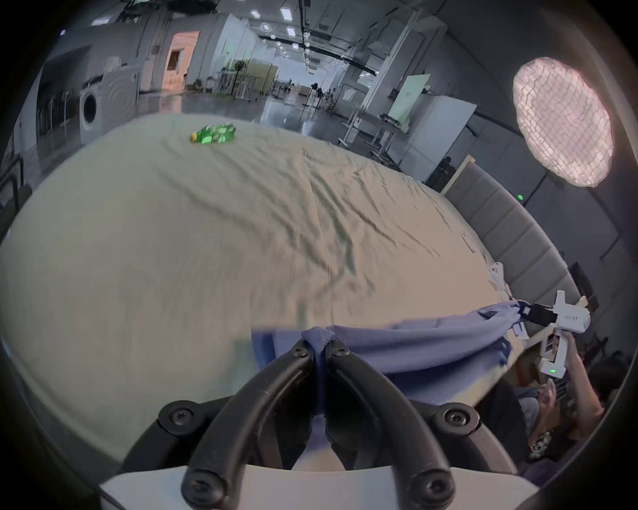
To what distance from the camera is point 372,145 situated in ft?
13.47

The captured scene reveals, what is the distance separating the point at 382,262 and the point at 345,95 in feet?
24.16

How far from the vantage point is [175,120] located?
1.820 feet

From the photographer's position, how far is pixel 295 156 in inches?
23.26

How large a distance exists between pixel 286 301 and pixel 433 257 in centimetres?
45.3

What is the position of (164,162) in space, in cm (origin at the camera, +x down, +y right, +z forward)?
(-22.8, -38.3, 33.6)

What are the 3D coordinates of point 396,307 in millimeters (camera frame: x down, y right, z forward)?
(93, 137, 312)

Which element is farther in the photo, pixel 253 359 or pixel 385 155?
pixel 385 155

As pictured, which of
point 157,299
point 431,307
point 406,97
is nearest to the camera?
point 157,299

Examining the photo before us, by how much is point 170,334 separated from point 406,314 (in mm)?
354

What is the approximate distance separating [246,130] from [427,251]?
0.81m

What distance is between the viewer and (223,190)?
1.128 ft

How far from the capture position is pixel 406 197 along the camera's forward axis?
74.7cm

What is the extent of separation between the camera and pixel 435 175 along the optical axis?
2.51 metres

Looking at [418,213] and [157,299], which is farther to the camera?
[418,213]

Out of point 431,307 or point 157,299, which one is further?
point 431,307

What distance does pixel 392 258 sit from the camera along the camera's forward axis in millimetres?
405

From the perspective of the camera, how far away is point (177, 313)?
174 millimetres

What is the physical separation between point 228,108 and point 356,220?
13.427 feet

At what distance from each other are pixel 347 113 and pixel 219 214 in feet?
23.99

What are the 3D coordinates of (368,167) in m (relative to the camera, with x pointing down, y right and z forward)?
(-0.421, 0.236, 0.837)

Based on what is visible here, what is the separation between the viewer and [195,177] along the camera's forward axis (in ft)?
1.11

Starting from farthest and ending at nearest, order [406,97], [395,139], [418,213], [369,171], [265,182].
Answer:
[395,139], [406,97], [369,171], [418,213], [265,182]
